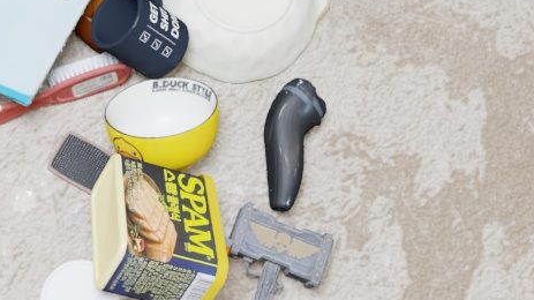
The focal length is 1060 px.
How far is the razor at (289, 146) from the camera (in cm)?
111.2
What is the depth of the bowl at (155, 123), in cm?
108.8
